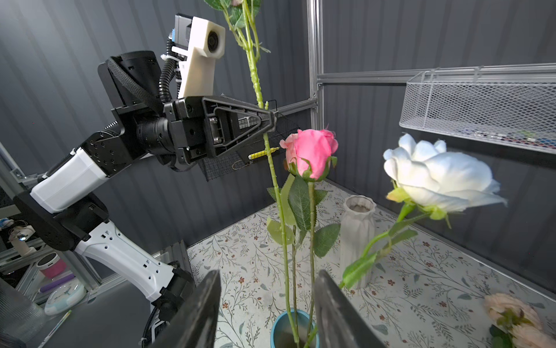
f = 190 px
How do the white rose located at <436, 177> and the white vase located at <358, 235> compare, which is closer to the camera?
(A) the white rose (B) the white vase
A
How do pixel <197, 135> and pixel <230, 187> compare, which is closer to the camera?
(A) pixel <230, 187> (B) pixel <197, 135>
B
How do pixel <130, 215> and pixel <114, 46> compare, which is closer to the camera?
(A) pixel <114, 46> (B) pixel <130, 215>
A
How do pixel <267, 24> and pixel <409, 252> compare, which is closer to the camera?
(A) pixel <409, 252> (B) pixel <267, 24>
A
What is the true 3D distance from the white rose located at <436, 177> to the white vase located at <358, 235>?
(A) 60.9 centimeters (B) 106.6 centimeters (C) 34.8 centimeters (D) 186.7 centimeters
C
Estimate depth: pixel <164, 241>.
(A) 130.2 centimeters (B) 76.3 centimeters (C) 44.7 centimeters
B
Estimate the true distance between pixel <130, 215> and pixel <230, 187>.
(A) 14.6 centimeters (B) 23.0 centimeters (C) 36.0 centimeters
C
